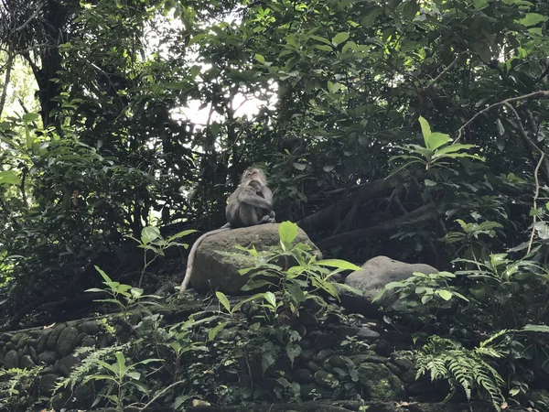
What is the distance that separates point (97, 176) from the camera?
6.11m

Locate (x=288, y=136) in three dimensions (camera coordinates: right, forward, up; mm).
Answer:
(184, 6938, 896)

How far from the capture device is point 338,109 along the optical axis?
6270 millimetres

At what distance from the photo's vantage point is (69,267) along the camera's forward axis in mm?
7004

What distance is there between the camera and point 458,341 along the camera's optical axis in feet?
14.8

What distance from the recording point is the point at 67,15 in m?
8.73

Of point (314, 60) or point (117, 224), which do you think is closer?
point (314, 60)

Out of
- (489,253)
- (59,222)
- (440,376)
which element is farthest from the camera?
(59,222)

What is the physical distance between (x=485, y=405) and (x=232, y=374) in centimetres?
203

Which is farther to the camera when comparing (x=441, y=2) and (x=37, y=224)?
(x=37, y=224)

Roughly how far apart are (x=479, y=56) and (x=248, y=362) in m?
3.63

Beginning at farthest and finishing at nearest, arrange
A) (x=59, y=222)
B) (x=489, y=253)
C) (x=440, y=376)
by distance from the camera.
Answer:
(x=59, y=222)
(x=489, y=253)
(x=440, y=376)

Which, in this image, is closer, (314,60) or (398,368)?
(398,368)

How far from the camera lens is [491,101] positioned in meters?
5.95

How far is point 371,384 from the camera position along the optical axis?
435 centimetres

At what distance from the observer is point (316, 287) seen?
196 inches

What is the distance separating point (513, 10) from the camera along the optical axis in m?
4.84

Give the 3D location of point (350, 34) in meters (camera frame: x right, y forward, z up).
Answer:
(0.93, 6.54, 2.10)

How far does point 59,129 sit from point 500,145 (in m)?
5.66

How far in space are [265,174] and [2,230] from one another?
3473 millimetres

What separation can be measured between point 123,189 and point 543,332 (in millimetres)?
4774

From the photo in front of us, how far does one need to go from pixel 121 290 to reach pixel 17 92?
1436 centimetres

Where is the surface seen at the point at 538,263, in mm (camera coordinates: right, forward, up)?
(2192, 4441, -475)
